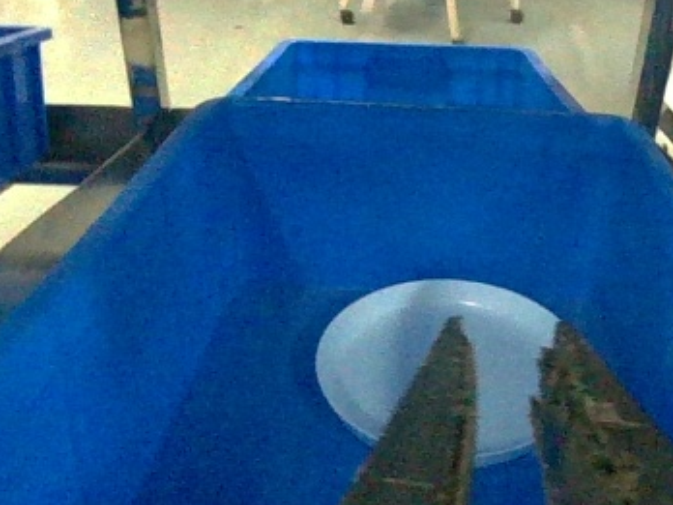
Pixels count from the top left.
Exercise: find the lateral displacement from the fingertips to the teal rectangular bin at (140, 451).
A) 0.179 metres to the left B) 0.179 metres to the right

A)

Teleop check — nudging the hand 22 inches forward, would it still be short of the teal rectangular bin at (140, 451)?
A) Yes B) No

B)

